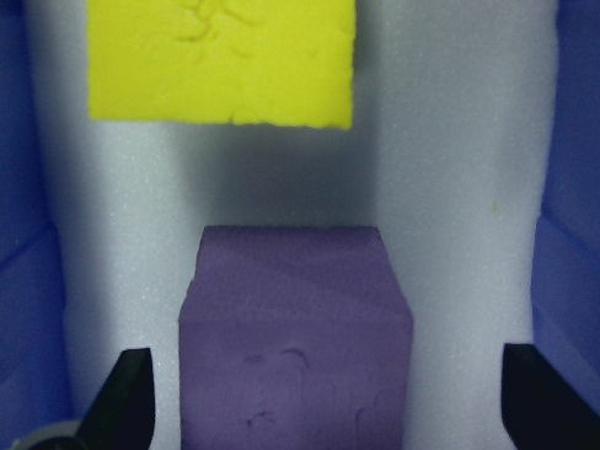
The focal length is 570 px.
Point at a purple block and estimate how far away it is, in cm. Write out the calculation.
Location: (295, 317)
Edge pixels: (180, 338), (411, 338)
Size in pixels = 411 - 180 = 231 px
Real size ≈ 5.6 cm
Distance = focal length · real size / size in pixels = 570 · 5.6 / 231 = 13.8 cm
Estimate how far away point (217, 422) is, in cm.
11.0
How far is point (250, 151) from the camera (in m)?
0.183
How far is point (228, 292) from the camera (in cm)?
14.9
